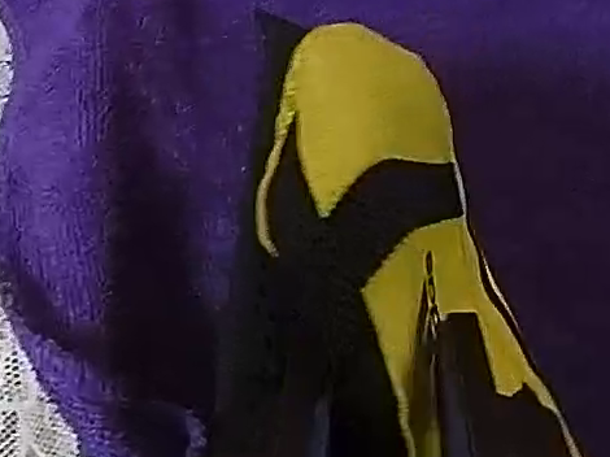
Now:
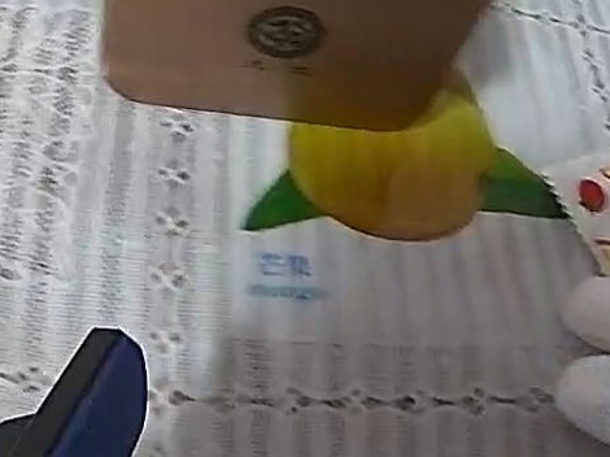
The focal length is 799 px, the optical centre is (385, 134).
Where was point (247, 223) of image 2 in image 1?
out of view
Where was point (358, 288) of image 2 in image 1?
out of view
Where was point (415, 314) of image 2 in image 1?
out of view
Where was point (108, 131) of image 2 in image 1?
out of view
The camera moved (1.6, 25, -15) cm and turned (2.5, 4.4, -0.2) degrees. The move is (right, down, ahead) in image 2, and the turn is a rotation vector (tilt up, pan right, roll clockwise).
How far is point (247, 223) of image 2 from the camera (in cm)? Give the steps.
Same point in image 1: out of view, so can't triangulate
Depth ≈ 17.9 cm
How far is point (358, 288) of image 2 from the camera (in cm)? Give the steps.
Same point in image 1: out of view, so can't triangulate
Depth ≈ 17.9 cm
